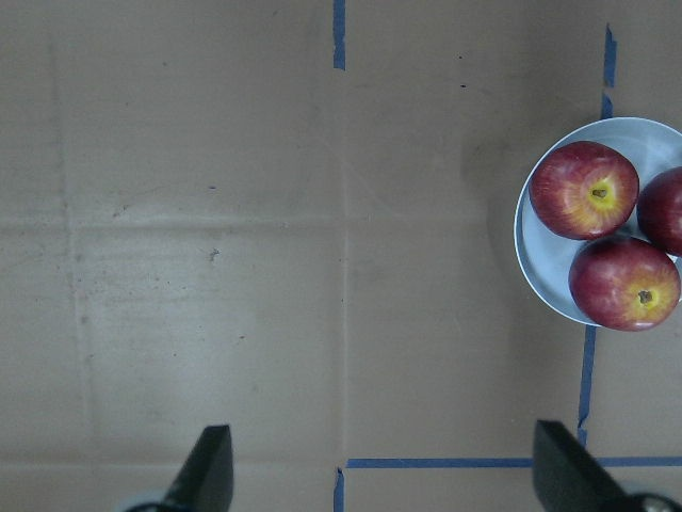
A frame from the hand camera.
To line up the gripper with the apple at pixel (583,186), which way, right or left, should the apple be moved in the camera's view? -> left
Suppose the arm on whichever side of the frame is closer handles the apple. Is that the left-side arm? -> no
